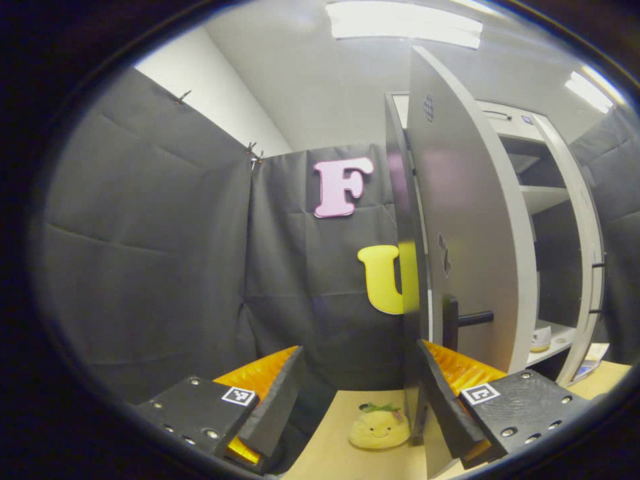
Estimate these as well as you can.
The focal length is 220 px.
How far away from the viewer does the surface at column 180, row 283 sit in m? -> 0.608
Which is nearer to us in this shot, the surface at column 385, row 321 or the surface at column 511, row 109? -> surface at column 511, row 109
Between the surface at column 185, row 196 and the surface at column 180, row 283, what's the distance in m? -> 0.363
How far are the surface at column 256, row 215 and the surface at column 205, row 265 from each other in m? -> 0.418
